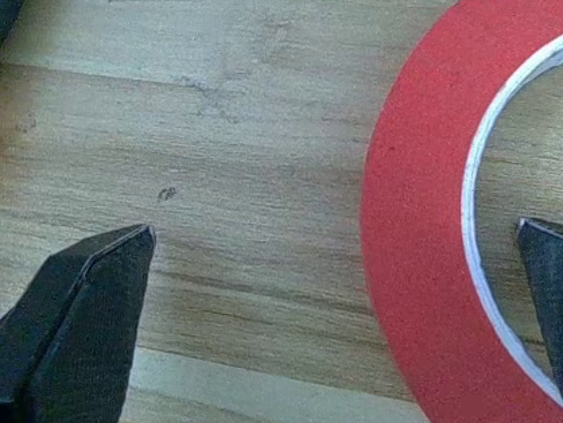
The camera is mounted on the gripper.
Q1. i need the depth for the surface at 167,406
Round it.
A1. 4 in

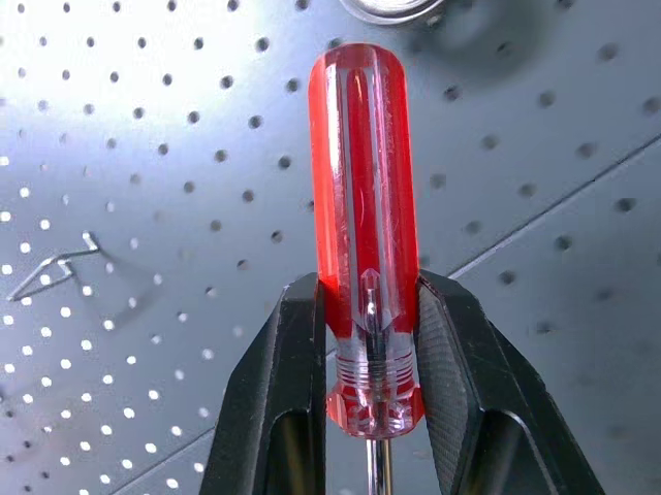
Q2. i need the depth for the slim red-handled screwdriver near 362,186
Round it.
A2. 4 in

